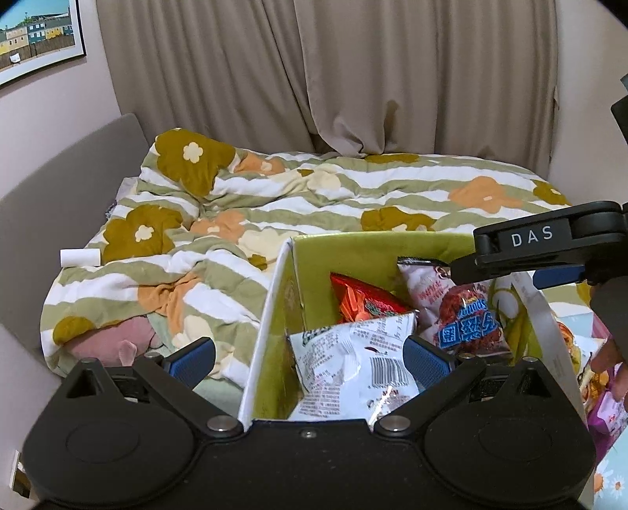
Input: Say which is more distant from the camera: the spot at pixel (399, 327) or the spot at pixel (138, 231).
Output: the spot at pixel (138, 231)
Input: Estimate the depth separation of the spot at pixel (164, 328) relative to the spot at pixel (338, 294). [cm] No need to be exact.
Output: roughly 31 centimeters
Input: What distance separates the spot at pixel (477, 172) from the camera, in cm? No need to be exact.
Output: roughly 94 centimeters
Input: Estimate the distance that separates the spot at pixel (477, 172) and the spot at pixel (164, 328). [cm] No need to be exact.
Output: roughly 116 centimeters
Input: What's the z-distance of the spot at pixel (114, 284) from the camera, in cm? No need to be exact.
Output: roughly 59 centimeters
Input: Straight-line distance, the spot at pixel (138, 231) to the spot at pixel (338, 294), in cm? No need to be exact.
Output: roughly 77 centimeters
